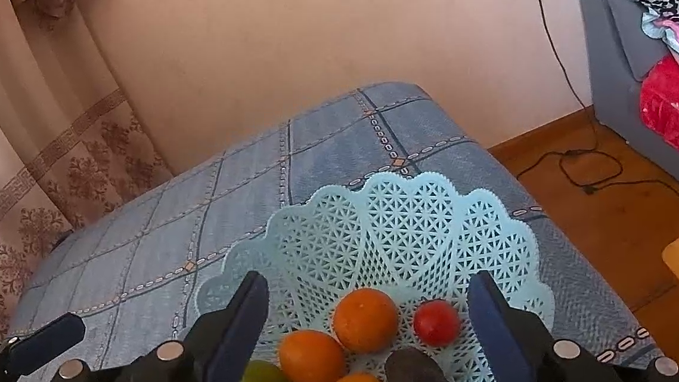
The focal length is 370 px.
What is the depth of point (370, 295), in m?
0.21
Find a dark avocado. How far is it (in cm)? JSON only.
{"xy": [420, 379], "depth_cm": 15.2}
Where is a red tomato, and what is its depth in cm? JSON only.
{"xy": [436, 322], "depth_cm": 18.8}
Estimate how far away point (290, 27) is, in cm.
108.0
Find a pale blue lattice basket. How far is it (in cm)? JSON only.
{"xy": [381, 210], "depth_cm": 26.2}
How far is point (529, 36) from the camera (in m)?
1.20
